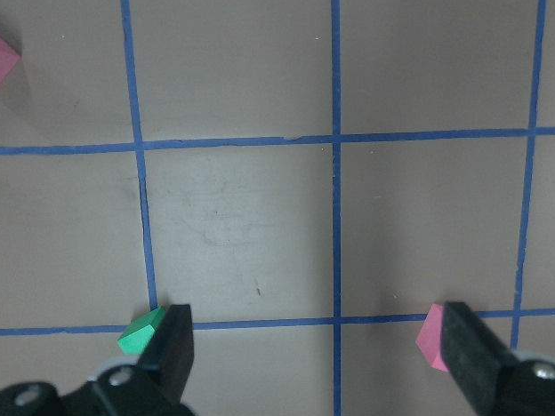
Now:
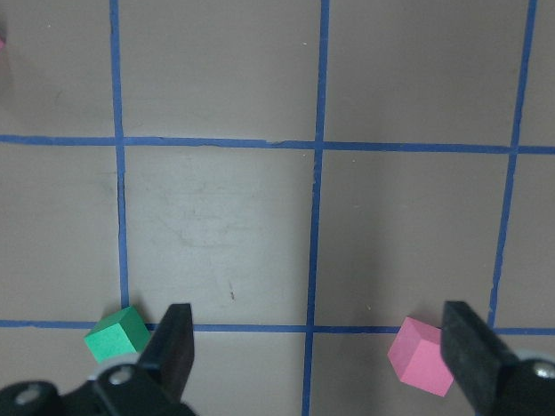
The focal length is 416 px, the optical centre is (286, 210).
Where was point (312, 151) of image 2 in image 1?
[330, 145]
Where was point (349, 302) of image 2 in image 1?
[374, 292]
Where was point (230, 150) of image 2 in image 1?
[249, 149]
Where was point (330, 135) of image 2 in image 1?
[347, 128]
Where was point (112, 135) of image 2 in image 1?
[131, 141]
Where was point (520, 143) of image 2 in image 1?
[538, 125]
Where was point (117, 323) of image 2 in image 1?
[149, 324]
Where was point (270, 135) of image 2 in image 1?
[288, 131]
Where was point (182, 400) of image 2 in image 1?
on the gripper
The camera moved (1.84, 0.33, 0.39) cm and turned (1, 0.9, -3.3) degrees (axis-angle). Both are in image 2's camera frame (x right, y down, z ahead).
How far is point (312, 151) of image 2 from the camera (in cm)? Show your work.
Same point in image 1: (330, 145)
Lens distortion: small
Corrected for the turn = (330, 145) rotated by (-1, -0.9, 3.3) degrees = (327, 155)
Parallax in x = 327 - 312 = 15 px
Pixels from centre = 327 - 286 = 41 px
Depth = (focal length × move right - pixels from centre × move ahead) / parallax = (416 × 1.84 - 41 × 0.39) / 15 = (765.44 - 15.99) / 15 = 749.45 / 15 = 50.0 cm
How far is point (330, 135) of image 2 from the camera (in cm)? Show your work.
Same point in image 1: (347, 128)
Lens distortion: small
Corrected for the turn = (347, 128) rotated by (-1, -0.9, 3.3) degrees = (345, 139)
Parallax in x = 345 - 330 = 15 px
Pixels from centre = 345 - 286 = 59 px
Depth = (focal length × move right - pixels from centre × move ahead) / parallax = (416 × 1.84 - 59 × 0.39) / 15 = (765.44 - 23.01) / 15 = 742.43 / 15 = 49.5 cm
